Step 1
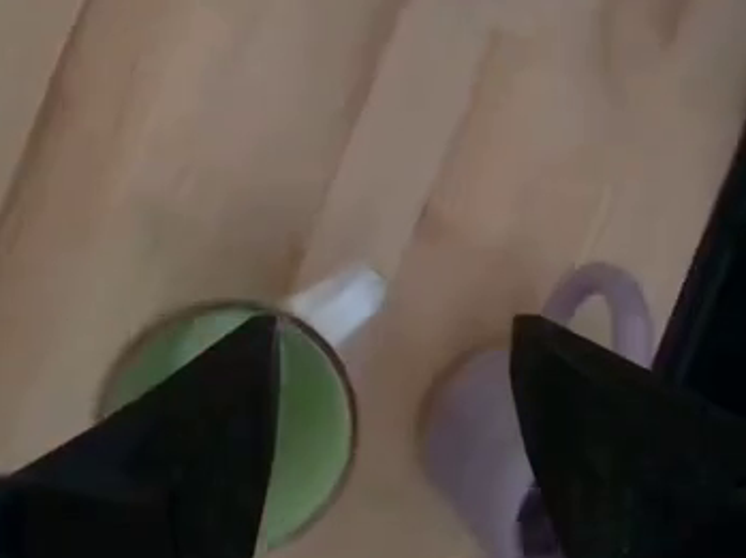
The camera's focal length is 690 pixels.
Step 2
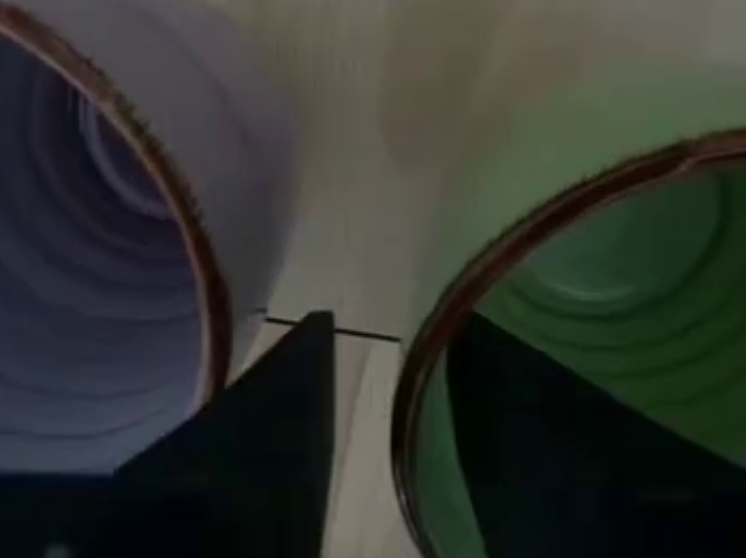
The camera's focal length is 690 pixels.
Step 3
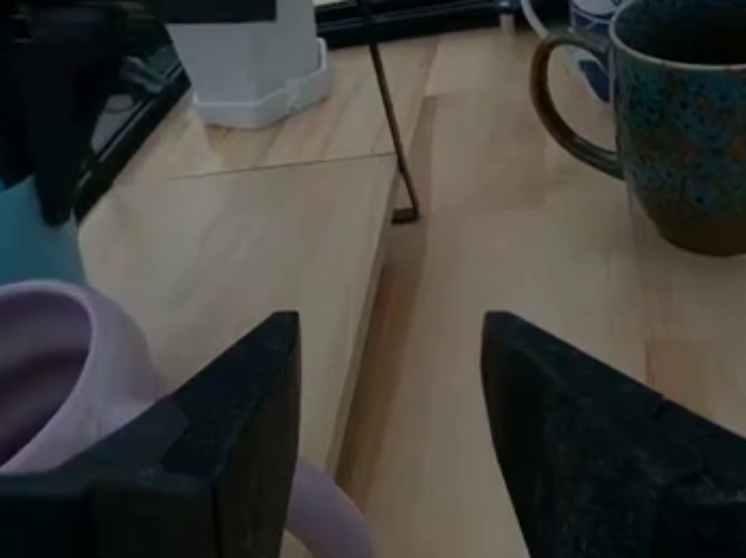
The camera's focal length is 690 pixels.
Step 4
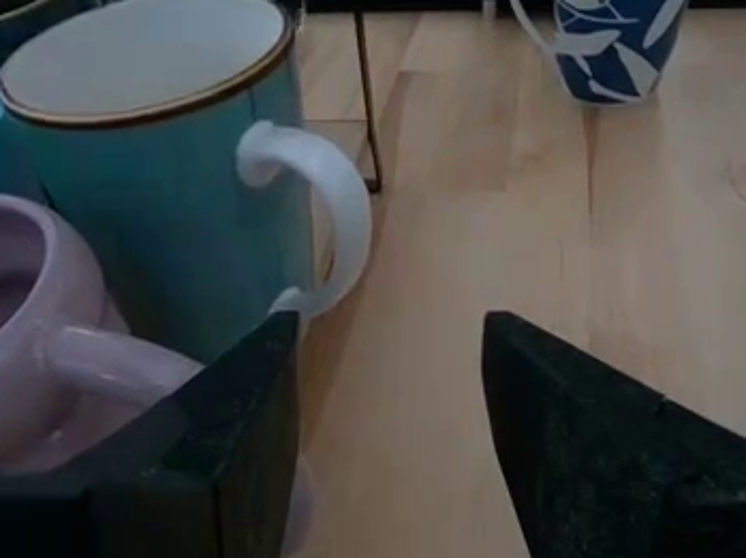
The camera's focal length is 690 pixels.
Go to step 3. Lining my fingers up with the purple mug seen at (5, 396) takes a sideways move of 11 cm to the left.
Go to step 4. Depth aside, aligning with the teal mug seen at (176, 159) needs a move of 5 cm to the left and 1 cm up.
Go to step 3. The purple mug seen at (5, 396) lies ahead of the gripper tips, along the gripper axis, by 7 cm.
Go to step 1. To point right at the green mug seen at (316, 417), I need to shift 2 cm to the left and 9 cm down.
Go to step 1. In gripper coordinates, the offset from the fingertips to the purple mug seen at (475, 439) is 4 cm to the right, 12 cm down and 14 cm forward.
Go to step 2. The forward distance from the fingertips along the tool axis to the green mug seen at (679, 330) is 5 cm.
